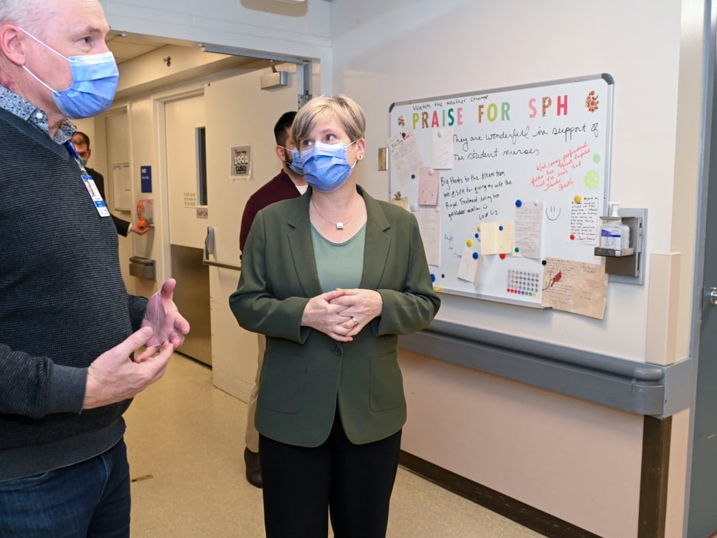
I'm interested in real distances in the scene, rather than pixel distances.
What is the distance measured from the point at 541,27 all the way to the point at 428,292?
125 centimetres

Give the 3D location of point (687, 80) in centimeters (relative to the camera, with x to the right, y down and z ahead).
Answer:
(106, -60, 205)

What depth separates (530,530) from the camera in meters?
2.59

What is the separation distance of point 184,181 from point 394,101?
2328 mm

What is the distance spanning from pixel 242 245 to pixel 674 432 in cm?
200

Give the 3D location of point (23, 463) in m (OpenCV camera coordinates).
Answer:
(-0.57, 0.33, 1.08)

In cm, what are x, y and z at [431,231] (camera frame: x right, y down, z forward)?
(33, -17, 287)

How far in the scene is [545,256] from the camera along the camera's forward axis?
2437 millimetres

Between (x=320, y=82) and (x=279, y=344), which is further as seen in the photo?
(x=320, y=82)

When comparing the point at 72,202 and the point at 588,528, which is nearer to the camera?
the point at 72,202

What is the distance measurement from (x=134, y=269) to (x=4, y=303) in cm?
460

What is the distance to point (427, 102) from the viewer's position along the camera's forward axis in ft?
9.32

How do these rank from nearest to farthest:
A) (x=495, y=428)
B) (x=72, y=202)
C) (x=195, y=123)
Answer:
(x=72, y=202), (x=495, y=428), (x=195, y=123)

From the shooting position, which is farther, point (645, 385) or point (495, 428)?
point (495, 428)

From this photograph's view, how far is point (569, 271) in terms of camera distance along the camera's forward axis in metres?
2.35

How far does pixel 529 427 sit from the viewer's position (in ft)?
8.45

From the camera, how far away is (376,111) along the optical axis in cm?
314

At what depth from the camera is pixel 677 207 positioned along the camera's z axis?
2079 mm

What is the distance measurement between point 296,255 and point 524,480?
154 centimetres

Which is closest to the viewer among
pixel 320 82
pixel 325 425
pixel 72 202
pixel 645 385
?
pixel 72 202

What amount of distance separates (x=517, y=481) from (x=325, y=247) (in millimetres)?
1510

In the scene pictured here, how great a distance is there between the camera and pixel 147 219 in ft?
17.1

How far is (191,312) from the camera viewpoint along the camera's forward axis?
16.5 feet
